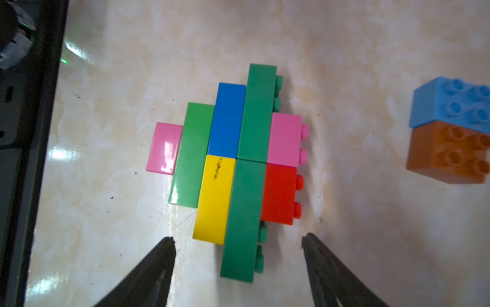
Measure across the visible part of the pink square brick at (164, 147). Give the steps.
Actual size ≈ 1.8 cm
Edges: (151, 145), (178, 151)
Size in pixels = √((178 − 151)² + (151 − 145)²) = 28 px
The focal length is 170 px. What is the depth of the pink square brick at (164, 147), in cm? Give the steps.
Distance from the camera = focal length × actual size ÷ size in pixels = 170 × 1.8 ÷ 28 = 10.9 cm
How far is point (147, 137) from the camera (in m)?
0.148
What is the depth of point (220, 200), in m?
0.104
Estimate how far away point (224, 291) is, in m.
0.122
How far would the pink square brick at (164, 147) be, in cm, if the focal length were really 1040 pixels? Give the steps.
Distance from the camera = focal length × actual size ÷ size in pixels = 1040 × 1.8 ÷ 28 = 66.9 cm
